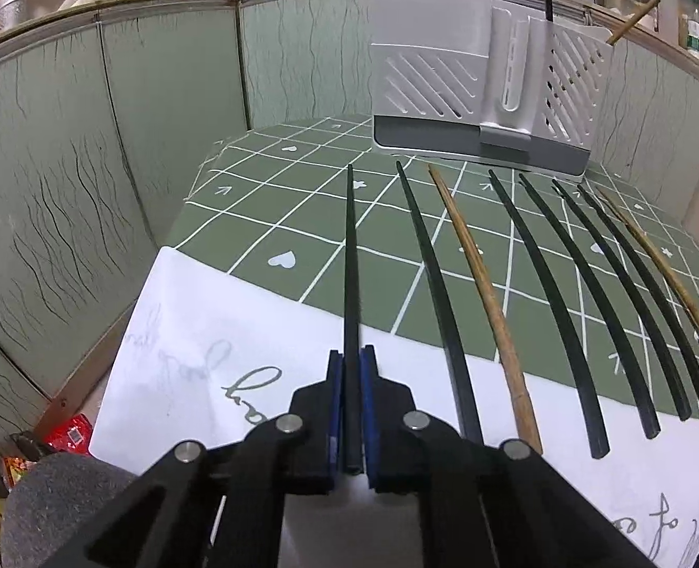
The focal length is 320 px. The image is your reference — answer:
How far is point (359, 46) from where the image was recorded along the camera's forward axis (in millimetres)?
638

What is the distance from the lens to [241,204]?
0.754 ft

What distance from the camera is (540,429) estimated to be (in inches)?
4.06

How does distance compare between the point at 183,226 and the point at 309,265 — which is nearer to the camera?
the point at 309,265

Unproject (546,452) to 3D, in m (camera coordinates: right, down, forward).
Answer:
(0.076, 0.065, 0.096)

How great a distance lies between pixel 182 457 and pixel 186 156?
2.757 feet

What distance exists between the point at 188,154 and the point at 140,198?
0.183 m

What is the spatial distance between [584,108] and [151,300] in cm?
39.8

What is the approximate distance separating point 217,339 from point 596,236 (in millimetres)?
269

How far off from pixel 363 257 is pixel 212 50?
0.852 m

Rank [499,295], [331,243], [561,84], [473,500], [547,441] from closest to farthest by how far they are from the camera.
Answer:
[473,500]
[547,441]
[499,295]
[331,243]
[561,84]

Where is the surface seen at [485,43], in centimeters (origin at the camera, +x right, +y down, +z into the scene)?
(12.1, -21.4, 21.0)

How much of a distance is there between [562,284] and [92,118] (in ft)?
2.475

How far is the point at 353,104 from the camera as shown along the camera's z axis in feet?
2.474

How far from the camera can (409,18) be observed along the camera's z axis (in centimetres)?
21.8

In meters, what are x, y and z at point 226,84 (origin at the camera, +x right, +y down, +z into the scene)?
(-0.348, -0.568, 0.745)

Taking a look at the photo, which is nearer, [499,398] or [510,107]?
[499,398]

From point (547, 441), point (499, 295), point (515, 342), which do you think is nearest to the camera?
point (547, 441)

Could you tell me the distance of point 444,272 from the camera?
6.71 inches

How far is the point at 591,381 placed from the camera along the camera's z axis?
11.5 cm

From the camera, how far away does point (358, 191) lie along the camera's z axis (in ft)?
0.785

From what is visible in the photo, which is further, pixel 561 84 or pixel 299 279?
pixel 561 84

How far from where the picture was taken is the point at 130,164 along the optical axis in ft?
1.818
